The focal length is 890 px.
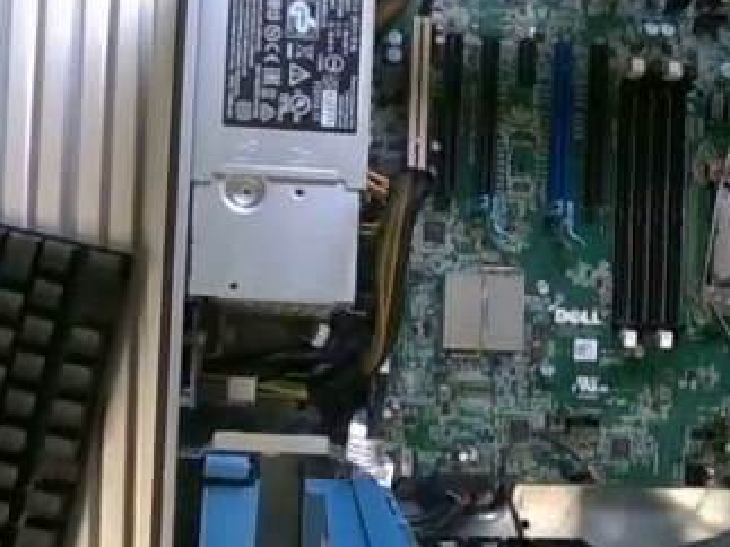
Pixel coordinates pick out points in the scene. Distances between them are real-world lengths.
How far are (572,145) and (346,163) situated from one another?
20.9 cm

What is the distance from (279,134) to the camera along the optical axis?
339mm

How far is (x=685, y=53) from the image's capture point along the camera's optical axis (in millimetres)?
524

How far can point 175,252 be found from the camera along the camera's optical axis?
32.7cm

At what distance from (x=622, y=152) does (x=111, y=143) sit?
28.6cm

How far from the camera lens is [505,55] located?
1.671ft

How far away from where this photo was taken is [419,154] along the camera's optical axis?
1.587 feet

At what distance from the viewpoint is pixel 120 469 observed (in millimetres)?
475

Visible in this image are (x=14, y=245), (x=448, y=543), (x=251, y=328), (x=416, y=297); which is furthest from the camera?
(x=416, y=297)

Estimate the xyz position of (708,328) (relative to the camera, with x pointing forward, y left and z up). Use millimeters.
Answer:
(509, -193, -32)

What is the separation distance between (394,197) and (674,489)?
24.5 centimetres

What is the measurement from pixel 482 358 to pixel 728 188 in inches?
6.77

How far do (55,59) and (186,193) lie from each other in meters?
0.218

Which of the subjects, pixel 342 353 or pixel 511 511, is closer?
pixel 342 353

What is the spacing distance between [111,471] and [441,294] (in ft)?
0.671

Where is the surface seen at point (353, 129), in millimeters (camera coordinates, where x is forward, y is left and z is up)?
(343, 5, 54)

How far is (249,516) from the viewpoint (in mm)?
334

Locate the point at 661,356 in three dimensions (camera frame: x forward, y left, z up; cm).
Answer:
(50.4, -16.5, -4.7)

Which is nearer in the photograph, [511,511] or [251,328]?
[251,328]

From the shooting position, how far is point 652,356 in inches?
19.82

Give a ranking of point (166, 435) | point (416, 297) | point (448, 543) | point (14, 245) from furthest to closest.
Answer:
point (416, 297), point (14, 245), point (448, 543), point (166, 435)

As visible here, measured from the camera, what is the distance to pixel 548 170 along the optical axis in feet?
1.649

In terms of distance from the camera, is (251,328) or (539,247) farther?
(539,247)
